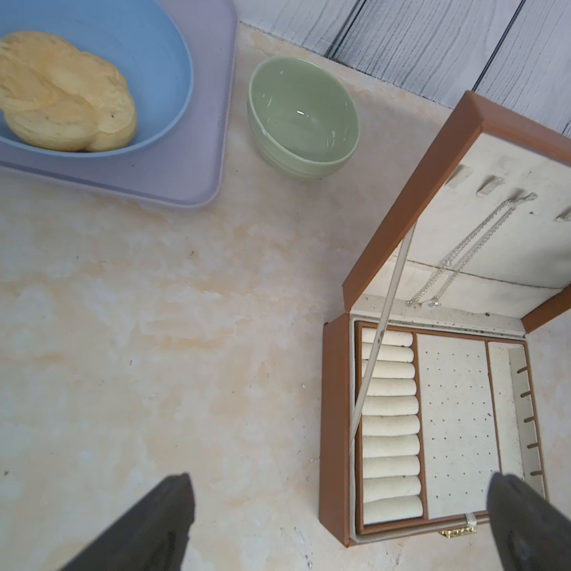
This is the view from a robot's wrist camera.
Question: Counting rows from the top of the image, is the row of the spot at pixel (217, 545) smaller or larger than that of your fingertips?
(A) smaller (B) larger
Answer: (B)

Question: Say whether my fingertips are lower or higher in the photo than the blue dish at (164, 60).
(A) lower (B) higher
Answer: (A)

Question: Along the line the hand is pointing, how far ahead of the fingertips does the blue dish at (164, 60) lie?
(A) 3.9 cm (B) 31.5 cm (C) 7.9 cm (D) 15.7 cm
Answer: (B)

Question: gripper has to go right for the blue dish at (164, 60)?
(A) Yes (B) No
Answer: (B)

